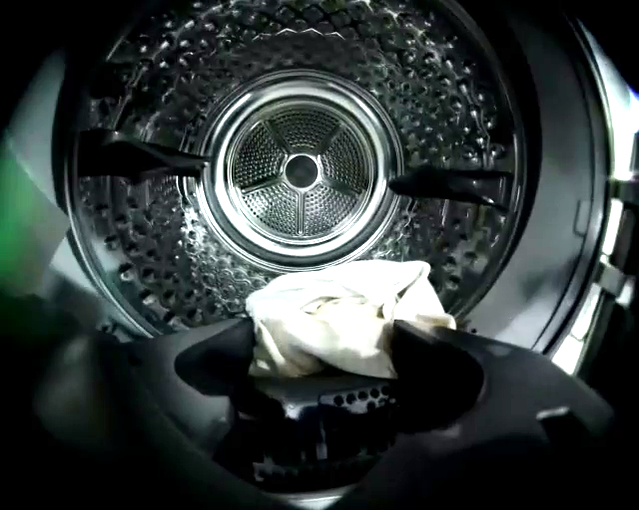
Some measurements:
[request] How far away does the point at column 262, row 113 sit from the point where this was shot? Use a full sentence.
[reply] The camera sees the point at column 262, row 113 at a depth of 0.320 m.
